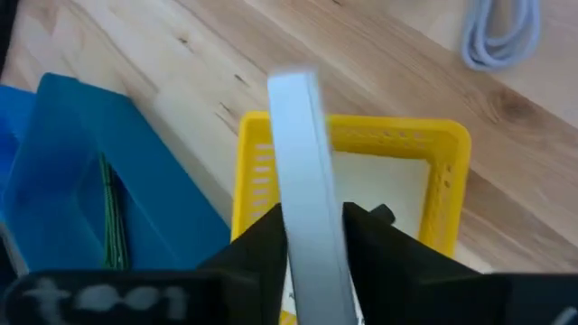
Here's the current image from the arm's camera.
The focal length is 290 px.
- the yellow bin at pixel <397, 145> z-depth: 15.1 cm
- the spot at pixel <362, 183> range from camera: 18.7 cm
